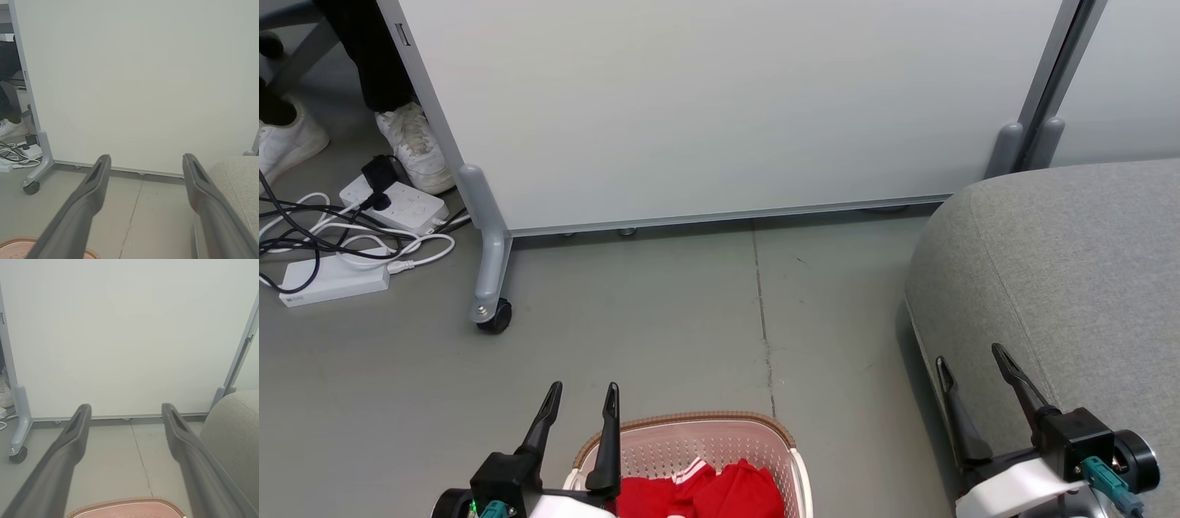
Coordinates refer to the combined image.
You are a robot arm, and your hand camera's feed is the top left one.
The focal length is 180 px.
point (106, 53) depth beyond point (232, 164): 22.1 centimetres
distant one of point (110, 16), point (19, 70): point (19, 70)
true distance point (19, 70) to point (110, 16): 92.1 centimetres
point (102, 226) distance to camera: 64.4 centimetres
sensor-to-point (128, 118) distance: 74.0 centimetres
point (111, 81) camera distance: 68.7 centimetres
point (106, 53) distance from point (232, 164): 54.3 centimetres
